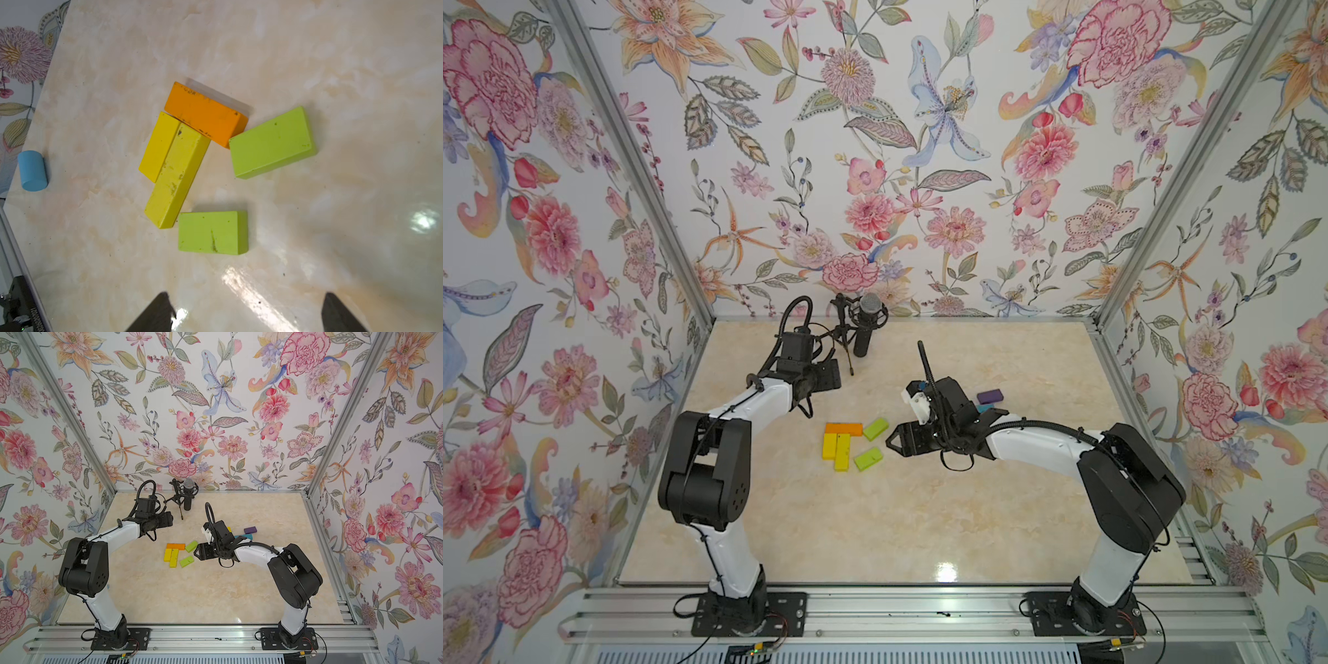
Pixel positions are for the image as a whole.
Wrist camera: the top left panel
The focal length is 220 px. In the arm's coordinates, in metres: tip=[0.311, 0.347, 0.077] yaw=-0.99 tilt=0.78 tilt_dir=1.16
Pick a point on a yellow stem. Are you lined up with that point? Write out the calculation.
Yellow stem: at (177, 175)
Where the gripper would land if lowered vertically: (297, 280)
Gap right in the picture: about -0.103 m
Gap up in the picture: about 0.075 m
Picture right, in the arm's axes = (cos(yaw), sin(yaw)) = (cos(-0.99), sin(-0.99)) = (0.549, -0.836)
Picture up, in the arm's axes = (-sin(yaw), cos(yaw)) = (0.836, 0.549)
Move = gap right * picture right + gap up * picture up = -0.103 * (0.549, -0.836) + 0.075 * (0.836, 0.549) = (0.006, 0.127) m
Target = tip + move = (0.311, 0.347) + (0.006, 0.127) = (0.317, 0.474) m
Distance to move = sqrt(0.006^2 + 0.127^2) = 0.127 m
Lined up (within 0.02 m)? 0.127 >= 0.02, so no
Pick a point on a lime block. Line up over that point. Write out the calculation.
Lime block: at (213, 232)
Where the gripper would land if lowered vertically: (297, 280)
Gap right in the picture: about -0.061 m
Gap up in the picture: about 0.029 m
Picture right, in the arm's axes = (cos(yaw), sin(yaw)) = (cos(-0.99), sin(-0.99)) = (0.549, -0.836)
Picture up, in the arm's axes = (-sin(yaw), cos(yaw)) = (0.836, 0.549)
Move = gap right * picture right + gap up * picture up = -0.061 * (0.549, -0.836) + 0.029 * (0.836, 0.549) = (-0.009, 0.067) m
Target = tip + move = (0.311, 0.347) + (-0.009, 0.067) = (0.302, 0.414) m
Distance to move = sqrt((-0.009)^2 + 0.067^2) = 0.068 m
Already lined up (within 0.02 m)? 0.068 >= 0.02, so no
